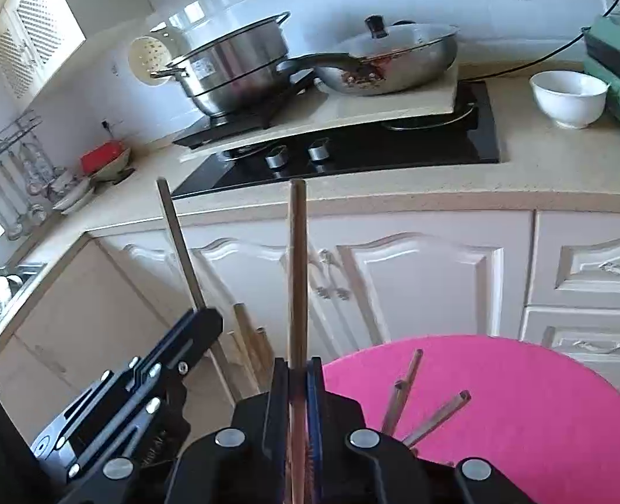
Input: camera distance: the point at (9,138) less than the point at (29,290)? (Y/N)
Output: N
Input: Tell me how far into the scene the point at (449,308) sits, measured from the camera.
Output: 0.645 m
Input: What's the depth of the point at (531,307) in this frame?
Output: 0.554 m
Input: What distance is the point at (10,375) from the camera at?
Output: 0.726 m
